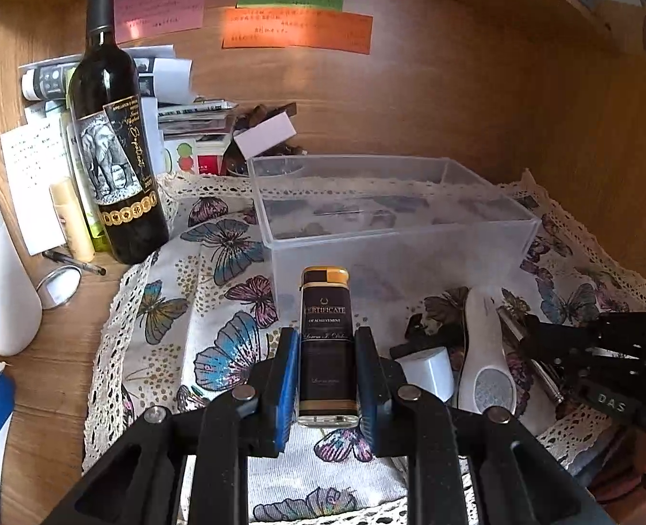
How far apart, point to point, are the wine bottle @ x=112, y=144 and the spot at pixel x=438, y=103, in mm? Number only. 466
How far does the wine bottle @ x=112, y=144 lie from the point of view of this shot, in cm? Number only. 19.0
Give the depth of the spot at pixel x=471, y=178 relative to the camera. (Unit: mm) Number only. 314
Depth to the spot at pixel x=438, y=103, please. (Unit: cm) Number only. 41.5
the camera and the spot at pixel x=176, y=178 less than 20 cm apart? no
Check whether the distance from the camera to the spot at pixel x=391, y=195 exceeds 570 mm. no
